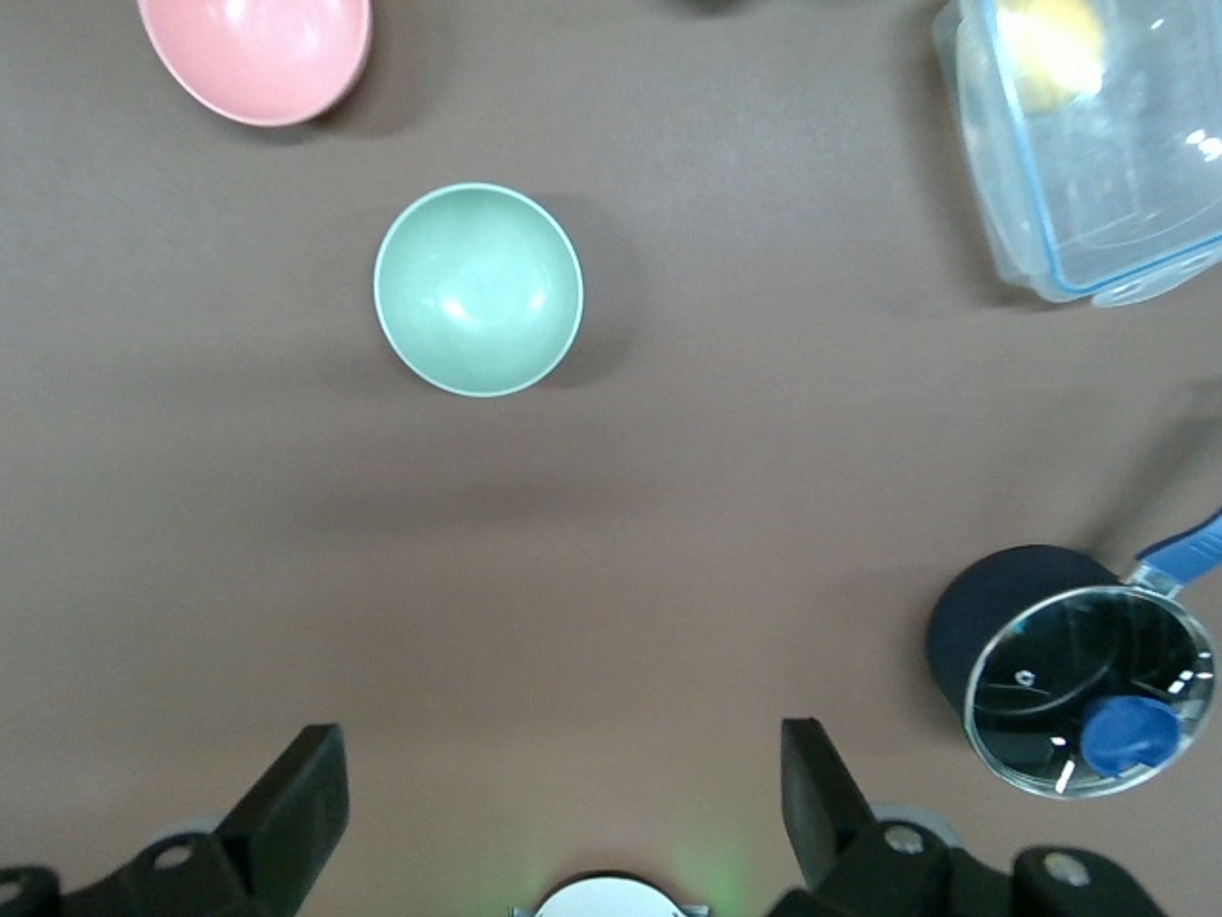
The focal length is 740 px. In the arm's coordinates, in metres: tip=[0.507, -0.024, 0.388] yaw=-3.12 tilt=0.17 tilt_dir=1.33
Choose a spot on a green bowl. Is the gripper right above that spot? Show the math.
Green bowl: pixel (478, 272)
Spot straight below the gripper: (619, 392)
Offset right in the image ≈ -0.098 m
Offset up in the image ≈ 0.088 m
Image right, in the arm's axes = (cos(yaw), sin(yaw)) = (cos(-3.12), sin(-3.12)) = (-1.000, -0.022)
Image up, in the arm's axes = (-sin(yaw), cos(yaw)) = (0.022, -1.000)
Move = offset right · image right + offset up · image up = -0.098 · (-1.000, -0.022) + 0.088 · (0.022, -1.000) = (0.100, -0.086) m
New position = tip + move = (0.507, -0.024) + (0.100, -0.086) = (0.607, -0.110) m
Distance to move = √(0.100² + (-0.086)²) = 0.132 m
Lined up (within 0.02 m)? 0.132 ≥ 0.02, so no
